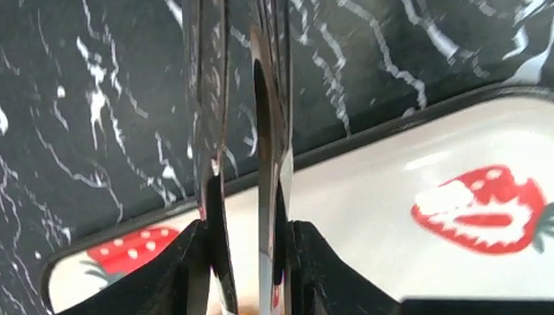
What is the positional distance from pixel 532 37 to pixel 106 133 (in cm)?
23.2

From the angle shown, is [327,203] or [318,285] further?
[327,203]

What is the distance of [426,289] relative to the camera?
0.868 ft

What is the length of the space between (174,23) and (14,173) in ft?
0.531

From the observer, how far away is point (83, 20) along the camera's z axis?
0.281 meters

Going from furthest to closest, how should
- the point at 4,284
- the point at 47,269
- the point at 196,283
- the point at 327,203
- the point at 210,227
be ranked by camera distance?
1. the point at 4,284
2. the point at 47,269
3. the point at 327,203
4. the point at 210,227
5. the point at 196,283

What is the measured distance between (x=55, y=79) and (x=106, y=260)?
118 mm

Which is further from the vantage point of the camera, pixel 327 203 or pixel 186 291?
pixel 327 203

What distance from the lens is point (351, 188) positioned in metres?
0.259

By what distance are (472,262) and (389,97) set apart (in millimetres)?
94

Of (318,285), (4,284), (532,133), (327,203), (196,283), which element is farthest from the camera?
(4,284)

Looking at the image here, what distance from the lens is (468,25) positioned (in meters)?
0.222

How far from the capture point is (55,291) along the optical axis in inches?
13.35

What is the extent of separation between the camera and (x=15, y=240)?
1.158ft

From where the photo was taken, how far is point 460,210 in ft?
0.804

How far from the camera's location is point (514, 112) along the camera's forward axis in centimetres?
22.0

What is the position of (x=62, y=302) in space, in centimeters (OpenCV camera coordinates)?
(-14.9, 10.1, 34.1)

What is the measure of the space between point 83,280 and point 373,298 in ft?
0.964

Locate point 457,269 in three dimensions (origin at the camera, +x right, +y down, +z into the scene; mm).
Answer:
(93, 58, 256)

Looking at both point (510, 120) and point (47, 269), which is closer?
point (510, 120)

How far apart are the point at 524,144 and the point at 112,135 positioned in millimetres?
223

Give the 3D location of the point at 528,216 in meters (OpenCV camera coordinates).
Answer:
(0.119, 0.028, 0.236)

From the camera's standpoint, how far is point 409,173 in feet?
0.810
